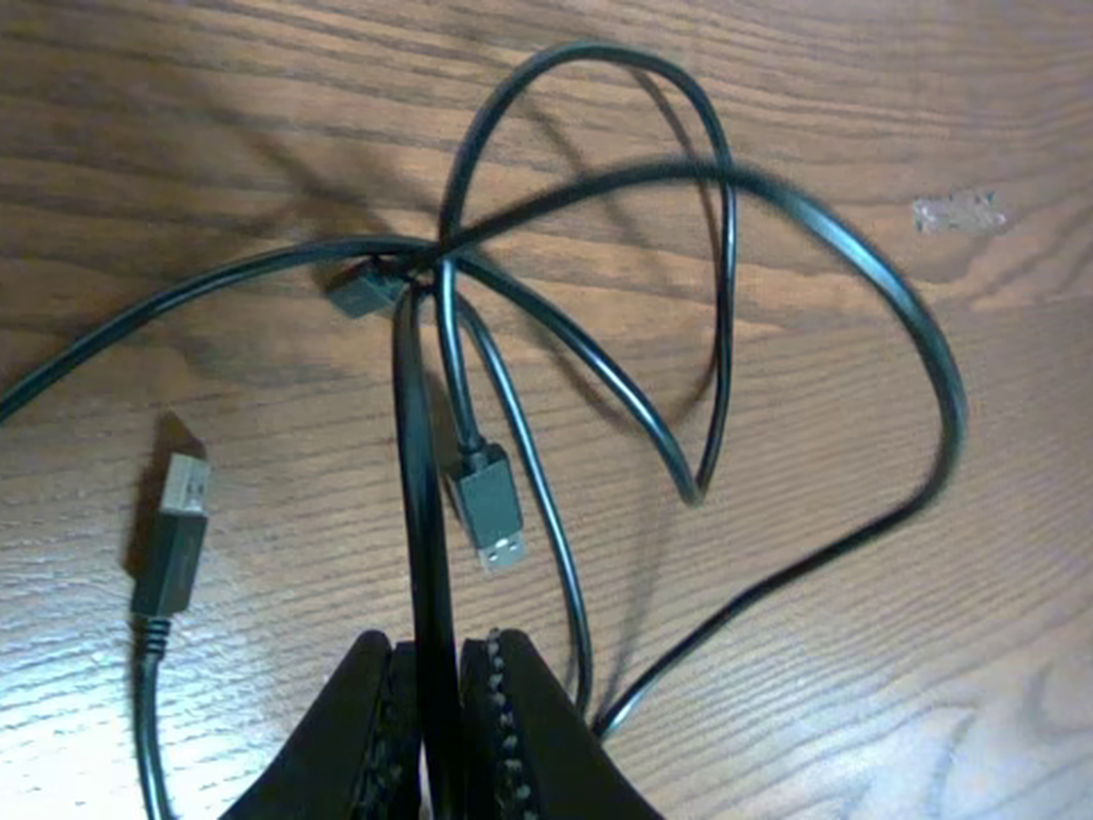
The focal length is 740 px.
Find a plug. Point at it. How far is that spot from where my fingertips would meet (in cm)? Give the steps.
Where the fingertips would meet: at (437, 673), depth ≈ 9.5 cm
Plug: at (481, 481), depth ≈ 19.4 cm
Forward = object depth − fingertip depth = 19.4 − 9.5 = 9.9 cm
Right of the fingertips ≈ 1.0 cm
Down from the fingertips ≈ -1.5 cm
Distance = √(forward² + right² + down²) = √(9.9² + 1.0² + (-1.5)²) = 10.1 cm
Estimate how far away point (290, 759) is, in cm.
6.4
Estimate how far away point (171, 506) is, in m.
0.162
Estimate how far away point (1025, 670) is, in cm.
35.9
